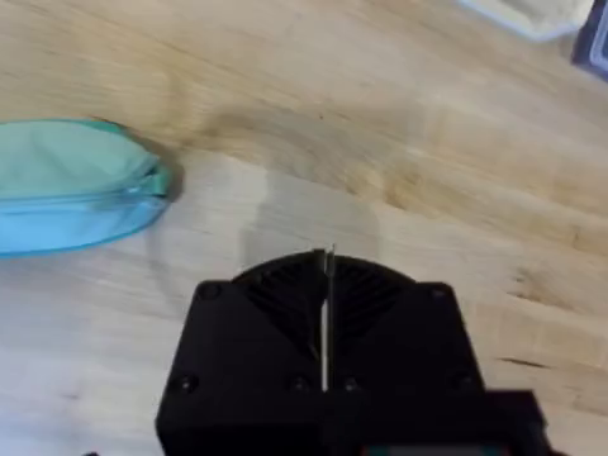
measured depth of the bag at (29, 190): 25.2 centimetres
line length point (124, 336) to the bag at (29, 190): 15.1 centimetres
point (202, 65) camera range: 34.0 centimetres
dist point (3, 385) to point (300, 138): 28.9 centimetres
point (202, 65) to point (100, 145) dist: 10.1 centimetres
sensor-to-point (124, 336) distance: 36.3 centimetres
point (167, 341) z distance from camera: 36.9 centimetres
